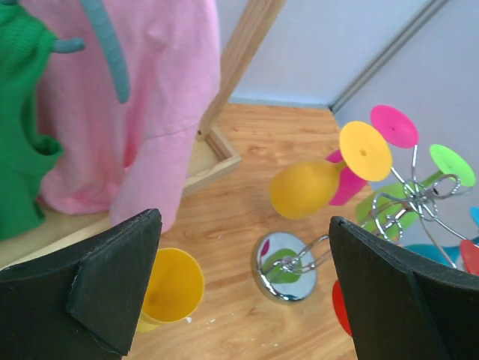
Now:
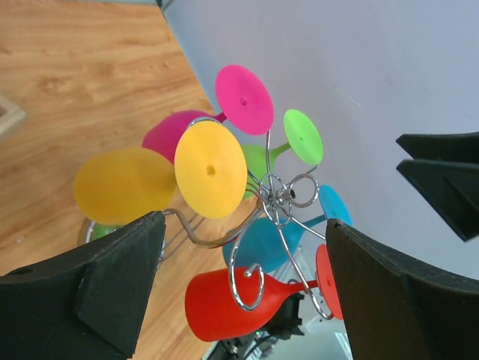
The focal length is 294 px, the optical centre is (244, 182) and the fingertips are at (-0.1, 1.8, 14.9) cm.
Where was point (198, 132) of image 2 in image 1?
[355, 127]
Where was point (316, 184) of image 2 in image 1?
[458, 180]
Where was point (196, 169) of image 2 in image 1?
[353, 148]
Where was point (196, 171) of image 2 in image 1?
[353, 149]
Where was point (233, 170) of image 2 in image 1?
[380, 154]
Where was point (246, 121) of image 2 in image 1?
[394, 138]
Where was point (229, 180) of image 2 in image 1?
[377, 162]
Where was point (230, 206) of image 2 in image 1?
[379, 175]
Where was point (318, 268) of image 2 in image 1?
[464, 254]
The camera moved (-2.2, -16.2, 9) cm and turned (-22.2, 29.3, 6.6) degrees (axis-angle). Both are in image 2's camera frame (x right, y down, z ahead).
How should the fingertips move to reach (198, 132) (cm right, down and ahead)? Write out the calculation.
Match in image 1: (355, 127)
Lens distortion: small
With the camera's turn undone = (355, 127) rotated by (22.2, -29.3, -6.6) degrees = (188, -8)
Disparity in y = -8 - 132 = -140 px
Pixels from centre = -8 - 182 = -190 px
Depth = (focal length · move down - pixels from centre · move ahead) / disparity = (294 · (-16.2) - (-190) · 9) / (-140) = (-4762.8 - (-1710)) / (-140) = -3052.8 / (-140) = 21.8 cm
Right of the camera = (x - centre x) · depth / focal length = (198 - 244) · 21.8 / 294 = -3.4 cm
Down from the camera = (y - centre y) · depth / focal length = (132 - 182) · 21.8 / 294 = -3.7 cm
Offset = (right, down, depth) - fingertips = (-3.4, -3.7, 21.8) - (-0.1, 1.8, 14.9) = (-3.3, -5.5, 6.9) cm
If I closed now, would that point be between the fingertips? no
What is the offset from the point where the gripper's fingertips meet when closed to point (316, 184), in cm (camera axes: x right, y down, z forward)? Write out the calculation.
Match in image 1: (458, 180)
Lens distortion: small
With the camera's turn undone = (458, 180) rotated by (22.2, -29.3, -6.6) degrees = (279, 55)
Disparity in y = 55 - 184 = -129 px
Pixels from centre = 55 - 182 = -127 px
Depth = (focal length · move down - pixels from centre · move ahead) / disparity = (294 · (-16.2) - (-127) · 9) / (-129) = (-4762.8 - (-1143)) / (-129) = -3619.8 / (-129) = 28.1 cm
Right of the camera = (x - centre x) · depth / focal length = (316 - 244) · 28.1 / 294 = 6.9 cm
Down from the camera = (y - centre y) · depth / focal length = (184 - 182) · 28.1 / 294 = 0.2 cm
Offset = (right, down, depth) - fingertips = (6.9, 0.2, 28.1) - (-0.1, 1.8, 14.9) = (7.0, -1.6, 13.2) cm
If I closed now, would that point be between the fingertips? no
